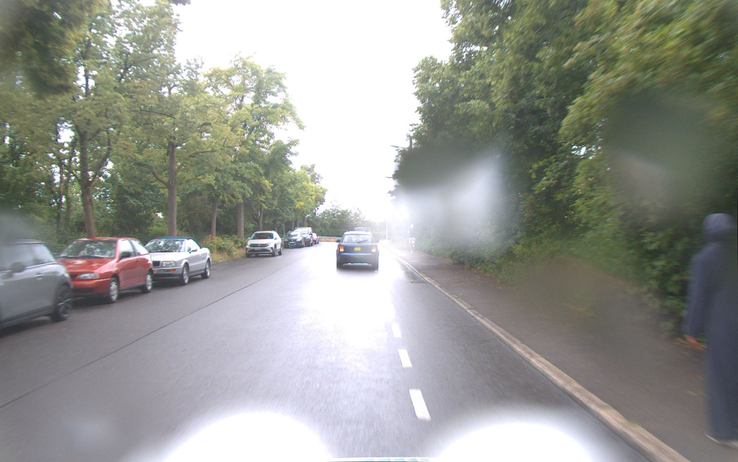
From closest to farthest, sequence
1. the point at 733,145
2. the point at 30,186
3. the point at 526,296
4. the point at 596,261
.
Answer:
the point at 733,145 → the point at 596,261 → the point at 526,296 → the point at 30,186

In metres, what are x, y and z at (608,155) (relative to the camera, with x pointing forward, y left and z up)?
(8.47, -3.18, 0.93)

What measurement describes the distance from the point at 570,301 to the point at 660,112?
6565mm

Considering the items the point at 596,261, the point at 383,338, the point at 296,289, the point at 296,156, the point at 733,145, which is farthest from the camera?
the point at 296,156

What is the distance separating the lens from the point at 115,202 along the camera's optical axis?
31.8 metres

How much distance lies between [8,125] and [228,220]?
4034 centimetres

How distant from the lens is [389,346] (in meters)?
8.41

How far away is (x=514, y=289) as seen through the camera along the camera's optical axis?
1513 cm

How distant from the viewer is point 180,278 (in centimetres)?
1792

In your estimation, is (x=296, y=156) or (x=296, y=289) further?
(x=296, y=156)

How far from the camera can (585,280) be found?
12610 mm

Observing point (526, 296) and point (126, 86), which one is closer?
point (526, 296)

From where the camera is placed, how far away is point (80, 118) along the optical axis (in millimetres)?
18981

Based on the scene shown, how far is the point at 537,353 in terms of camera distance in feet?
25.1

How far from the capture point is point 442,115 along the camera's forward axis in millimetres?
17589

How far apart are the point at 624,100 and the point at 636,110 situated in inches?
11.3

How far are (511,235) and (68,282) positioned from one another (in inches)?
417

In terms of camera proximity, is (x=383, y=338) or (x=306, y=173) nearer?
(x=383, y=338)

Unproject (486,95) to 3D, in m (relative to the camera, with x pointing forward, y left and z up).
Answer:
(15.57, -2.79, 3.15)

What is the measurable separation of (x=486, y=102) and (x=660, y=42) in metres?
9.36

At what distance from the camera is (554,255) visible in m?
13.2

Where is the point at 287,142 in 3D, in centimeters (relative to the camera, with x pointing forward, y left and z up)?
(4056, 574, 527)

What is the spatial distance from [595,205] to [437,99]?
328 inches
